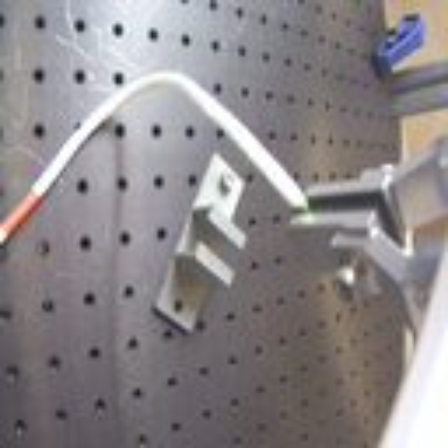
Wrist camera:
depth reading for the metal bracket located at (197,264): 217 millimeters
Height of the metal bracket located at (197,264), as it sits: 28 millimeters
